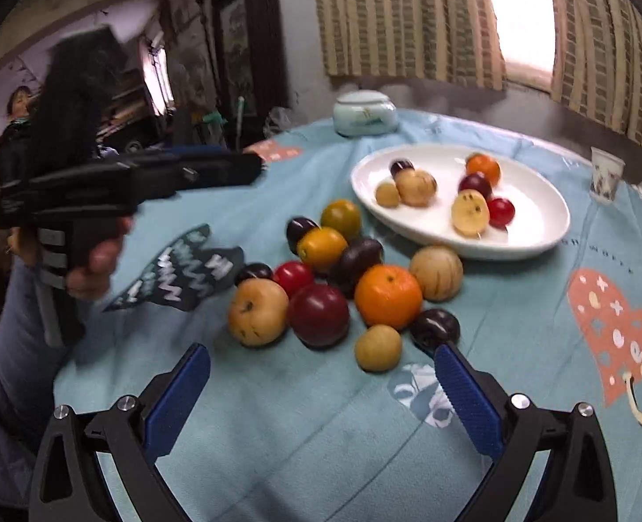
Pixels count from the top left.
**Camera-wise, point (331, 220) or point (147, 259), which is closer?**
point (331, 220)

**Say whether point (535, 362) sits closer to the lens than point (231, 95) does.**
yes

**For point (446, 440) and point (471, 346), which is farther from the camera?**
point (471, 346)

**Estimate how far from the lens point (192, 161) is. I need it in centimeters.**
around 10.5 cm

